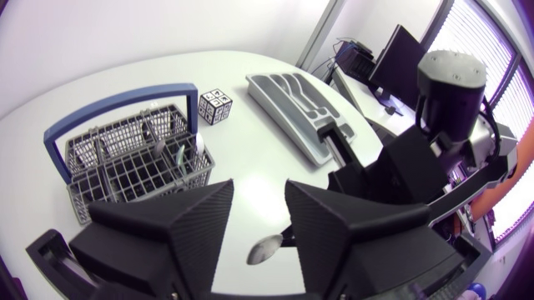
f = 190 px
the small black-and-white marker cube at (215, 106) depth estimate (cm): 43.7
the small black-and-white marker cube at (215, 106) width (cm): 8.8
